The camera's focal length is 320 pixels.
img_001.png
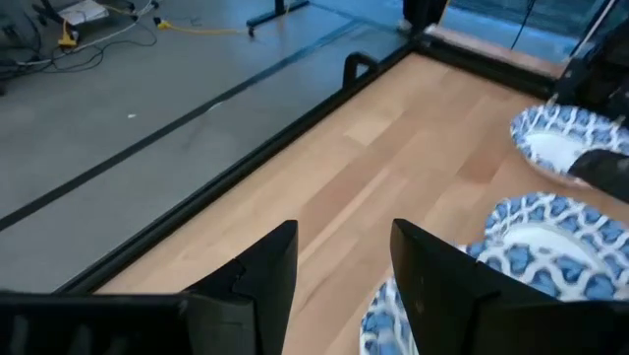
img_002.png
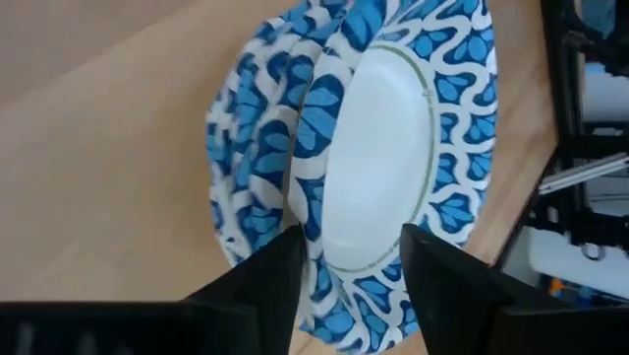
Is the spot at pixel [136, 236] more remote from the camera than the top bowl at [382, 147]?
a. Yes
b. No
b. No
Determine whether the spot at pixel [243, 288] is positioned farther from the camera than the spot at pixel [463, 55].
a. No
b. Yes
a. No
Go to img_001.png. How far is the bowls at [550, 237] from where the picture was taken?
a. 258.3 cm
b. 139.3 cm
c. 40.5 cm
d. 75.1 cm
c. 40.5 cm
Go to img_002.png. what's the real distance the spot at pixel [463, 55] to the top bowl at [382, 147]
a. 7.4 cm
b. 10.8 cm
a. 7.4 cm
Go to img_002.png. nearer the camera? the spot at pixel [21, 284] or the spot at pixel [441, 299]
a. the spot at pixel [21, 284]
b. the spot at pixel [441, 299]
b. the spot at pixel [441, 299]
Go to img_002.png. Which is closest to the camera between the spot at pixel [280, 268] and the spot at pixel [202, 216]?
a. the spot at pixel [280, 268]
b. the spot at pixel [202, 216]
a. the spot at pixel [280, 268]
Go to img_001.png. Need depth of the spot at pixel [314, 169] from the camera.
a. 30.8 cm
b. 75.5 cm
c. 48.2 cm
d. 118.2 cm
c. 48.2 cm
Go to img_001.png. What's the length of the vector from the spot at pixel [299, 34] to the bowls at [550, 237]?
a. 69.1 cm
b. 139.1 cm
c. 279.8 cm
c. 279.8 cm
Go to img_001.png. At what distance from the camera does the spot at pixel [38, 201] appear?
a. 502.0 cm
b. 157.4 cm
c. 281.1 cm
b. 157.4 cm
